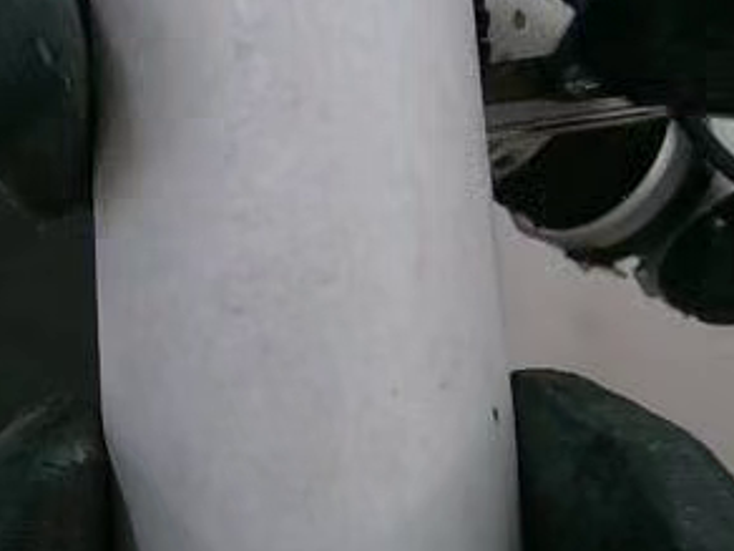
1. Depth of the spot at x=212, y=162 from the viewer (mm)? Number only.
79
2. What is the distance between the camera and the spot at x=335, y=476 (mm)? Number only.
77
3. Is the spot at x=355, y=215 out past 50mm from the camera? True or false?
true
